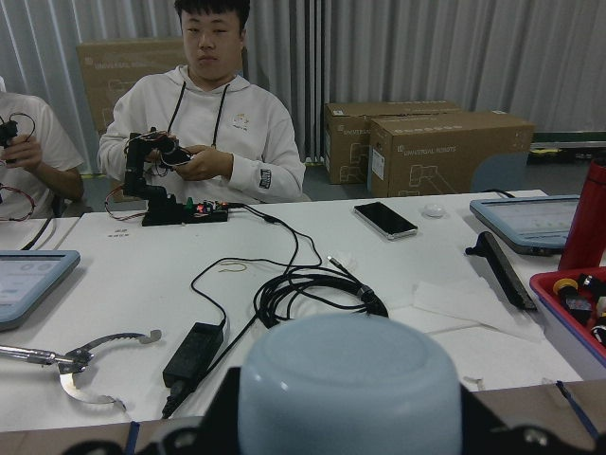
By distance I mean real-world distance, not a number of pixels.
<question>What's the distance between pixel (424, 53) and pixel (469, 85)? Round it.</question>
<answer>0.4 m.</answer>
<question>i need the depth for pixel (469, 85)
Round it.</question>
<answer>3.3 m.</answer>
<question>What's the additional depth of pixel (449, 21) compared with pixel (452, 259)? Round it.</question>
<answer>2.2 m.</answer>
<question>I want the one farther from the camera, pixel (540, 280) or pixel (522, 98).</question>
<answer>Pixel (522, 98).</answer>
<question>does pixel (311, 115) exceed 8 m in distance from the camera</question>
<answer>No.</answer>
<question>depth of pixel (424, 53)
Round it.</question>
<answer>3.2 m.</answer>
